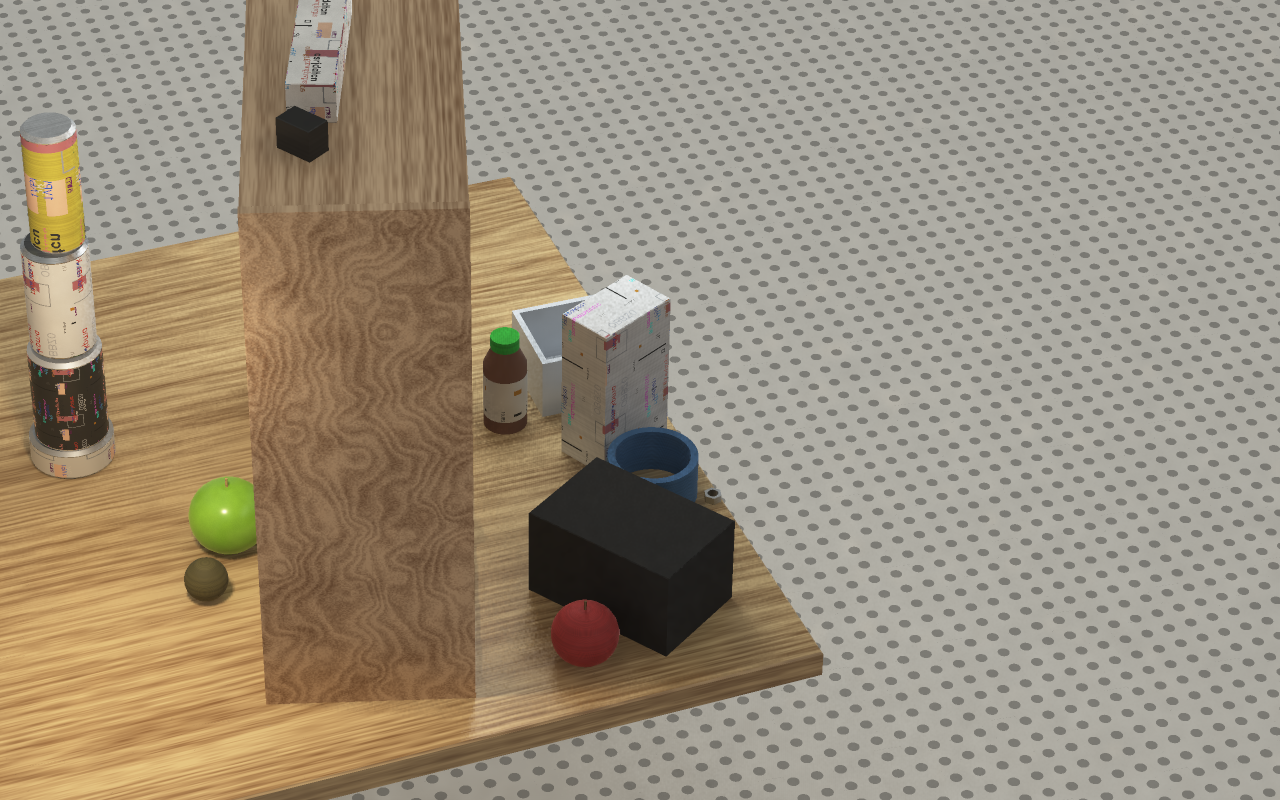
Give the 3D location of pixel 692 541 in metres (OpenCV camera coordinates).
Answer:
(0.050, 0.134, 3.449)

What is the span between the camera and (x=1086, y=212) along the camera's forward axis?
17.951 feet

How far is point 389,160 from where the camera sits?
10.282ft

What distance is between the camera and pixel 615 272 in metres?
5.323

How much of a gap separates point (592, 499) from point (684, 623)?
150 mm

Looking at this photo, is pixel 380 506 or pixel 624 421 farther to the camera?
pixel 624 421

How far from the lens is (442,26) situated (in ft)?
10.866

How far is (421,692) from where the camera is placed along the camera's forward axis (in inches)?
133.96

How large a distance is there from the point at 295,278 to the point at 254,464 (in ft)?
0.675

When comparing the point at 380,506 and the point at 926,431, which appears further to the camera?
the point at 926,431

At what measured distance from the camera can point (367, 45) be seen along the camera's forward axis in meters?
3.283

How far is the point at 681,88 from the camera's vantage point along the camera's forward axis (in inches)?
225.55

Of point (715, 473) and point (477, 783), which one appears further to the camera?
point (715, 473)

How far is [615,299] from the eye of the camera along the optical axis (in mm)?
3630

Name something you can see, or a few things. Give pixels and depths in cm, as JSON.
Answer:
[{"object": "box", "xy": [613, 367], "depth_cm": 360.9}, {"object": "ball", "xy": [206, 579], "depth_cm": 348.7}]

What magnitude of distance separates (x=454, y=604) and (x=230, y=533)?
302 millimetres

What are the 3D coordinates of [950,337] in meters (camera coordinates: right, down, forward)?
(0.445, -0.090, 5.210)

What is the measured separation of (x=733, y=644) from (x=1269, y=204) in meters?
2.259
